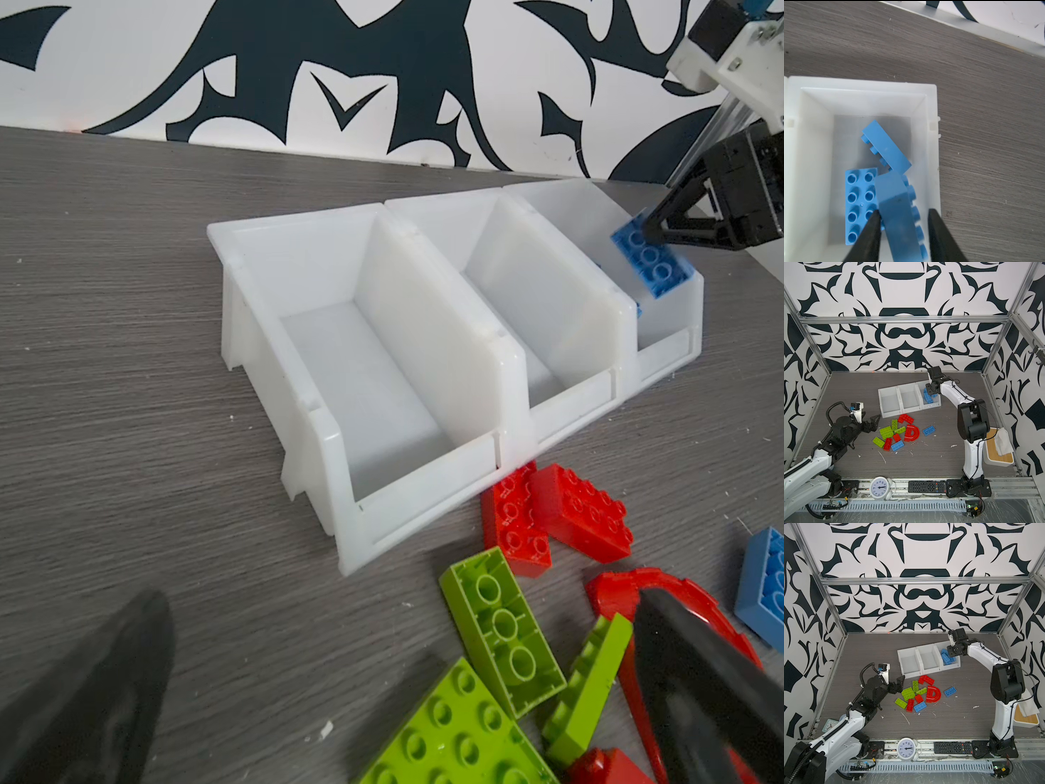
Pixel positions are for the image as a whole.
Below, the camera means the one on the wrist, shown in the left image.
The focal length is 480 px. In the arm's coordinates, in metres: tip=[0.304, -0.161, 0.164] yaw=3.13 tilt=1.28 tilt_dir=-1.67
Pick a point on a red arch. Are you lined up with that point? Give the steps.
Red arch: at (620, 589)
Spot straight below the gripper: (290, 757)
Offset right in the picture ≈ 0.173 m
Offset up in the picture ≈ 0.072 m
Picture right, in the arm's axes = (cos(yaw), sin(yaw)) = (cos(3.13), sin(3.13)) = (-1.000, 0.012)
Picture up, in the arm's axes = (-sin(yaw), cos(yaw)) = (-0.012, -1.000)
Move = offset right × picture right + offset up × picture up = 0.173 × (-1.000, 0.012) + 0.072 × (-0.012, -1.000) = (-0.174, -0.070) m
Target = tip + move = (0.304, -0.161) + (-0.174, -0.070) = (0.130, -0.231) m
Length of the move = √((-0.174)² + (-0.070)²) = 0.188 m
Lined up (within 0.02 m)? 0.188 ≥ 0.02, so no
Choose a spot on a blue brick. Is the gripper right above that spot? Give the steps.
Blue brick: at (777, 589)
Spot straight below the gripper: (290, 757)
Offset right in the picture ≈ 0.283 m
Offset up in the picture ≈ 0.080 m
Picture right, in the arm's axes = (cos(yaw), sin(yaw)) = (cos(3.13), sin(3.13)) = (-1.000, 0.012)
Picture up, in the arm's axes = (-sin(yaw), cos(yaw)) = (-0.012, -1.000)
Move = offset right × picture right + offset up × picture up = 0.283 × (-1.000, 0.012) + 0.080 × (-0.012, -1.000) = (-0.284, -0.077) m
Target = tip + move = (0.304, -0.161) + (-0.284, -0.077) = (0.020, -0.238) m
Length of the move = √((-0.284)² + (-0.077)²) = 0.294 m
Lined up (within 0.02 m)? 0.294 ≥ 0.02, so no
